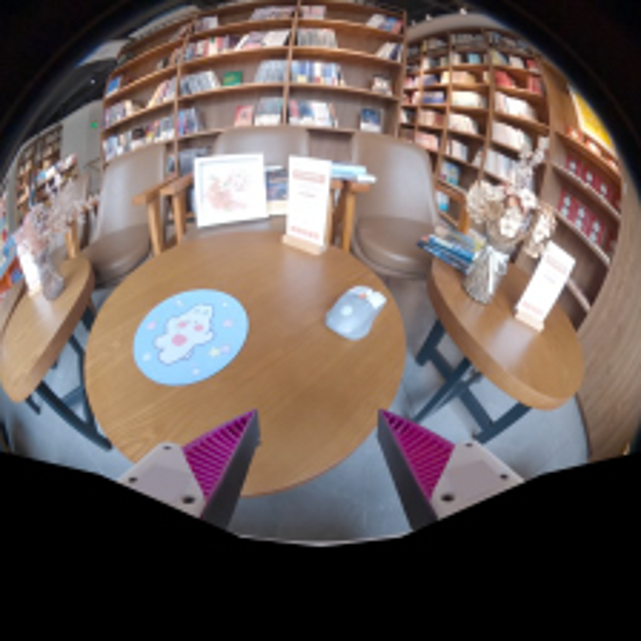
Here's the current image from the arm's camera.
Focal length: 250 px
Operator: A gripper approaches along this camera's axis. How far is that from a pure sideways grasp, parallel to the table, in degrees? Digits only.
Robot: 44
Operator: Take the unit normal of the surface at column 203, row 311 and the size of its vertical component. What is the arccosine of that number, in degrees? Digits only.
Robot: 1
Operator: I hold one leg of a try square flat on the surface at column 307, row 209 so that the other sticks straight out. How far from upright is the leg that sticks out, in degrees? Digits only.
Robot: 89
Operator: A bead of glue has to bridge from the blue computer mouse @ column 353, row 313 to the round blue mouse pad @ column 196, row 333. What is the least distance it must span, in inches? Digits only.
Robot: 4.9
